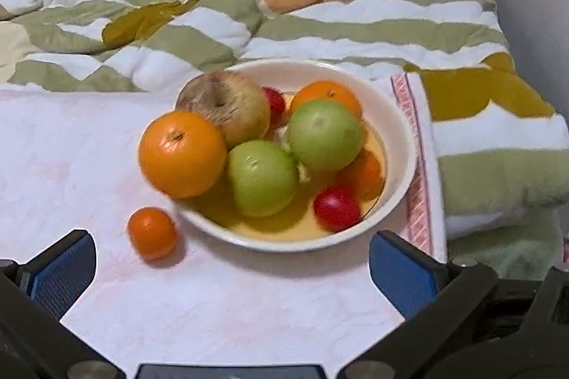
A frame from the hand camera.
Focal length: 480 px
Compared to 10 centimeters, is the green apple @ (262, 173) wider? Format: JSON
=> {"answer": false}
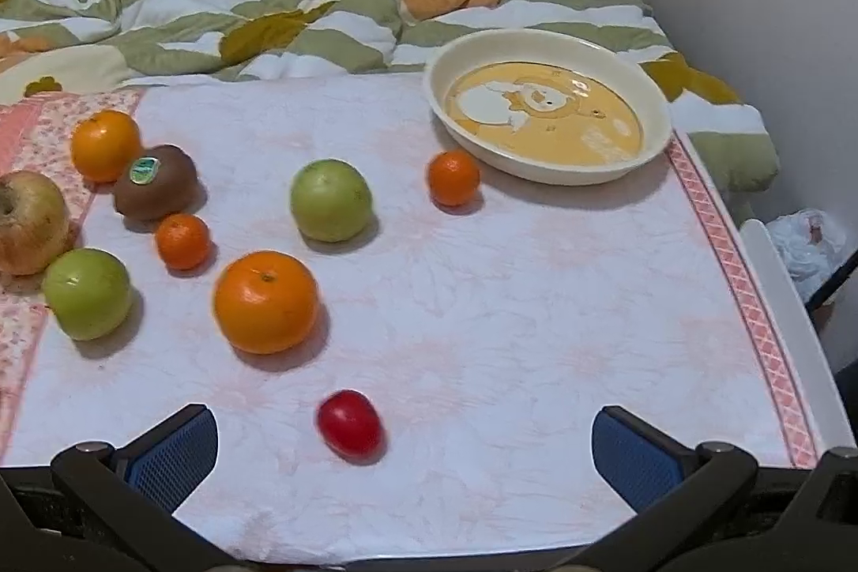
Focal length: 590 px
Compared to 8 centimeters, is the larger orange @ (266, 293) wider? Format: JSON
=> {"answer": false}
